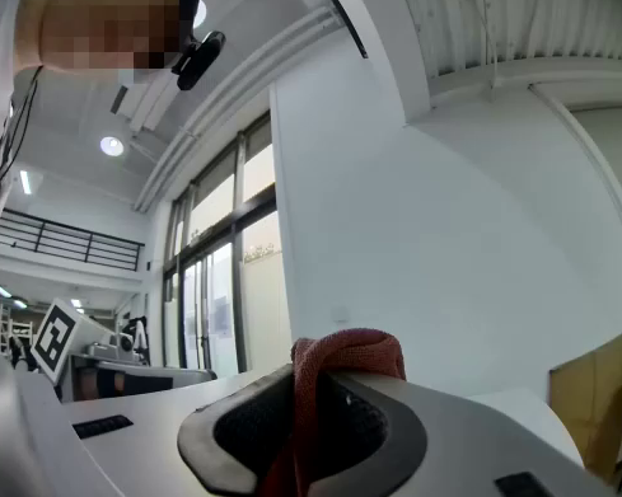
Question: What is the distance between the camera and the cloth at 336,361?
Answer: 0.09 metres

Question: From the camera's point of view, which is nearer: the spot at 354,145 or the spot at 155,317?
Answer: the spot at 354,145

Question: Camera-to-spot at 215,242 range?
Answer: 2.57 metres

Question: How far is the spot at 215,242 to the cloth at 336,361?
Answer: 2.84 metres

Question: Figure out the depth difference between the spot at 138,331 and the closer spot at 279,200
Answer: 0.90 metres

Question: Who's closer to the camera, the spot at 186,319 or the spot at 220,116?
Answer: the spot at 186,319

